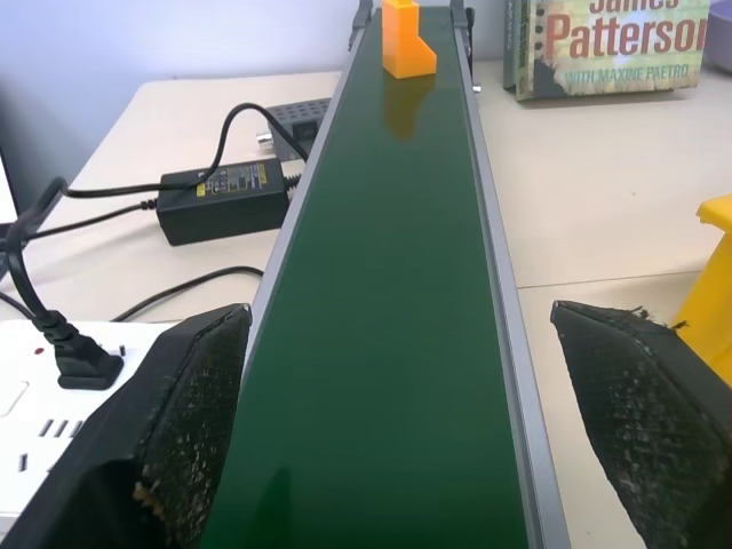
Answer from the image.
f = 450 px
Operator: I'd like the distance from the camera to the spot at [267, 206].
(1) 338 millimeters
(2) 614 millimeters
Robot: 1
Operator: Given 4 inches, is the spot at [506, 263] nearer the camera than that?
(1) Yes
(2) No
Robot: 2
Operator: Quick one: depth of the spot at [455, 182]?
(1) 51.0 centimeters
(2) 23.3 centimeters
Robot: 2
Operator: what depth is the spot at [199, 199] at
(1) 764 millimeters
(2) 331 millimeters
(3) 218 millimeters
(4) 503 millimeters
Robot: 2
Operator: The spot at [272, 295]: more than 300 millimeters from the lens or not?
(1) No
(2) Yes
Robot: 1
